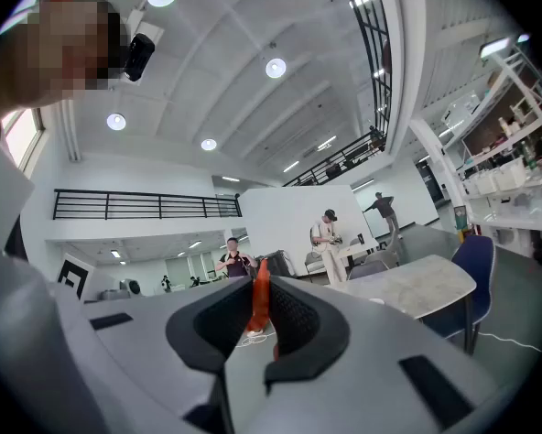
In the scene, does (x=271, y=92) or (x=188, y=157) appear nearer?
(x=271, y=92)

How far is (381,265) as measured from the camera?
0.983 metres

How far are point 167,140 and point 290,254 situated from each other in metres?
6.330

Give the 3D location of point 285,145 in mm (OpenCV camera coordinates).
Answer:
(779, -3810, 6794)

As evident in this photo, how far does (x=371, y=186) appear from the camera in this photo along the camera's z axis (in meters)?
4.790

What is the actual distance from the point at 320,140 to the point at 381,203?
5210mm

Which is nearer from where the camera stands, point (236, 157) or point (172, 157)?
point (172, 157)

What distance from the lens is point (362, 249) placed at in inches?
74.31

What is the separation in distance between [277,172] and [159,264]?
954.2 cm

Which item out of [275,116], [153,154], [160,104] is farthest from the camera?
[275,116]

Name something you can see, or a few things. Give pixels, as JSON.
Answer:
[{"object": "orange shrimp", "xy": [260, 300]}]

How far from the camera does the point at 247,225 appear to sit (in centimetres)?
536.1

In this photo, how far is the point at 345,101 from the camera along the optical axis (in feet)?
13.980

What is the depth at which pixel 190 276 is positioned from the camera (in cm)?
782.5

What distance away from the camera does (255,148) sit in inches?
256.86

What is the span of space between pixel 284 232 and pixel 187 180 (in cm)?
396.9

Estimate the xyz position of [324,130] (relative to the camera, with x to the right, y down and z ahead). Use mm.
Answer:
(2901, -4583, 6385)

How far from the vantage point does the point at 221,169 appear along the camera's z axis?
582.2cm
